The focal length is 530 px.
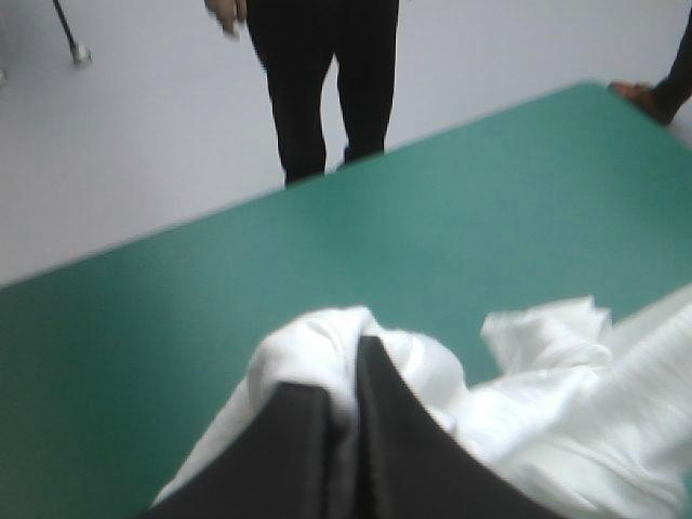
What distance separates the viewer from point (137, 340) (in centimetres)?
61.9

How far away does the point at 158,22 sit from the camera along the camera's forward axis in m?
2.858

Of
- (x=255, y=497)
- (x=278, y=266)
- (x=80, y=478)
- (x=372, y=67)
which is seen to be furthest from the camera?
(x=372, y=67)

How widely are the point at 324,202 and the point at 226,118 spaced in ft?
5.499

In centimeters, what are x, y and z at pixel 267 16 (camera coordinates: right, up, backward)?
(-15.2, 44.5, -110.4)

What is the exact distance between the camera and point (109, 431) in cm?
55.0

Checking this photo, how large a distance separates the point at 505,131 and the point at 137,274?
596 mm

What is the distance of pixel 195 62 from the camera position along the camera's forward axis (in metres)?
2.603

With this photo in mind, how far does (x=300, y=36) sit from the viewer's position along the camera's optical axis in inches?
44.80

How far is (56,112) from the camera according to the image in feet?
7.744

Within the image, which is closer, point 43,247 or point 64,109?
point 43,247

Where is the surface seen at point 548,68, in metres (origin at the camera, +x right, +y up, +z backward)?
(0.916, 0.728, -2.385)

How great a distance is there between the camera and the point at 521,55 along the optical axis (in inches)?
96.43

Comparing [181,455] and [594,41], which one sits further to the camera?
[594,41]

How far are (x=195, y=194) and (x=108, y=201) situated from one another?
12.27 inches

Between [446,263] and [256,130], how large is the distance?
67.26 inches

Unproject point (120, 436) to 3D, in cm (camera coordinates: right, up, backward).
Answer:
(-22.4, -20.6, -54.6)

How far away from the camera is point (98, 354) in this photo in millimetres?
608

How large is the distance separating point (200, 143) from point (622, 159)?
5.667 feet

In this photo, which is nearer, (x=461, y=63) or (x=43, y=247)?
(x=43, y=247)

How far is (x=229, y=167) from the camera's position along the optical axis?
2.099 meters

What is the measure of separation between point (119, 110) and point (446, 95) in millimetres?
1416

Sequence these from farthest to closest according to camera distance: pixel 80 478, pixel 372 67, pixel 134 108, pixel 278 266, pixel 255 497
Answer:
pixel 134 108, pixel 372 67, pixel 278 266, pixel 80 478, pixel 255 497
